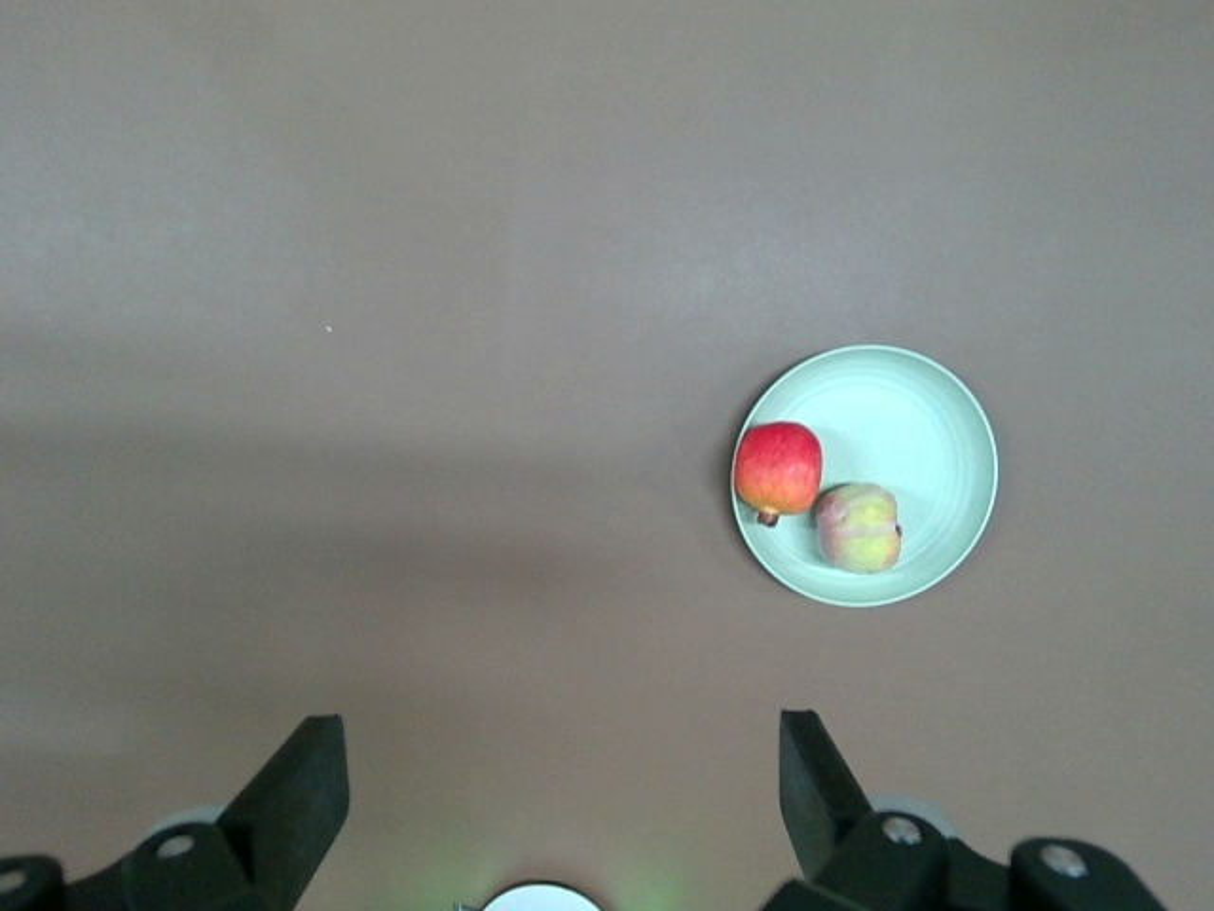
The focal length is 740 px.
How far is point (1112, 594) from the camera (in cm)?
64.8
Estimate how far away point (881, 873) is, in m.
0.094
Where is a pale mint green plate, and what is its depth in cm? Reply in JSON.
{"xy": [900, 426], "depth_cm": 63.3}
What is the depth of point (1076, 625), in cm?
65.4
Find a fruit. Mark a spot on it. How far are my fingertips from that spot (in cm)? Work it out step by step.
Where the fingertips would meet: pixel (563, 725), depth ≈ 16.4 cm
Fruit: pixel (778, 464), depth ≈ 57.3 cm
Ahead = object depth - fingertip depth = 57.3 - 16.4 = 40.9 cm
Right of the fingertips ≈ 14.1 cm
Down from the fingertips ≈ -5.5 cm
Total distance = √(ahead² + right² + down²) = √(40.9² + 14.1² + (-5.5)²) = 43.6 cm
